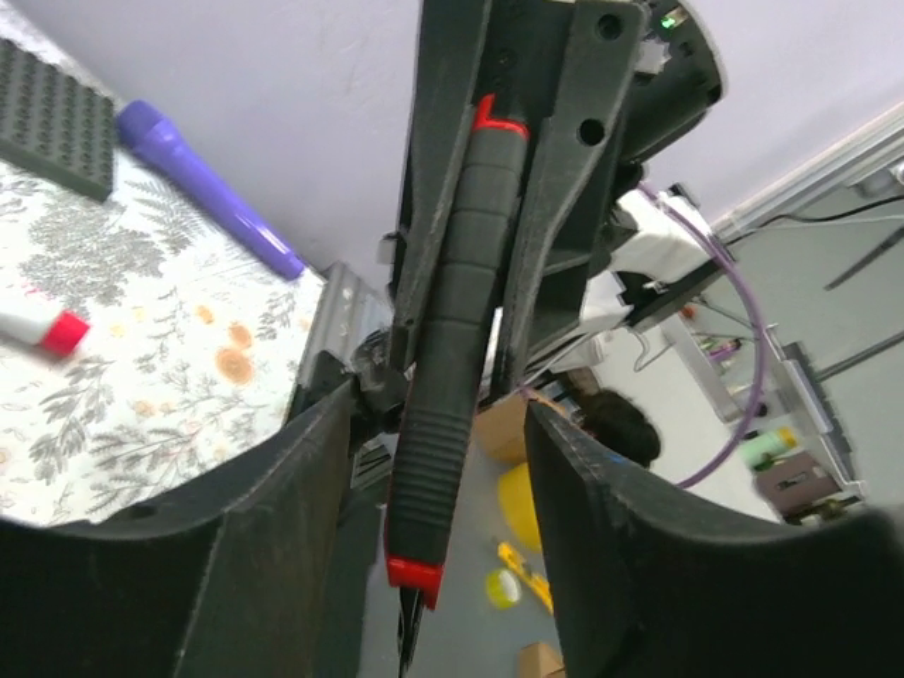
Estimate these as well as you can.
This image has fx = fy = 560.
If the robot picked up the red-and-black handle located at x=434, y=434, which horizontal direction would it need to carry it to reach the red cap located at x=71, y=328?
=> left
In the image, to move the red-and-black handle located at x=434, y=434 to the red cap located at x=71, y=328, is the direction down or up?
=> up
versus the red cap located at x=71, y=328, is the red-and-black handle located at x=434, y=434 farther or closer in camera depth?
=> closer
